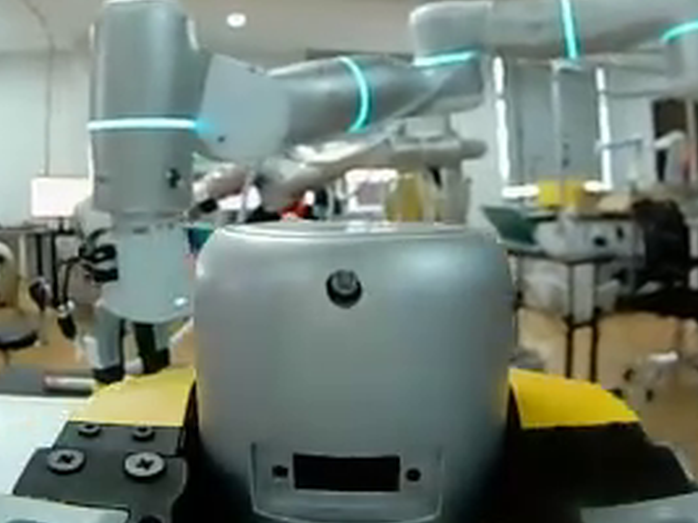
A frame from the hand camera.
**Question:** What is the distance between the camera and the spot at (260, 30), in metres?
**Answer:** 4.539

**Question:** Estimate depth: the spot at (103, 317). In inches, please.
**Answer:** 18.8

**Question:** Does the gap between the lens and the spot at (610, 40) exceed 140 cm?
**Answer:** No

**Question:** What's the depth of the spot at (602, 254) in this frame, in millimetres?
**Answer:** 2137

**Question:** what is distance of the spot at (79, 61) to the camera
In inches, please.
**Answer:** 166.9

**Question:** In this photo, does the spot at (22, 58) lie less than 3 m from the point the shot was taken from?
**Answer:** No

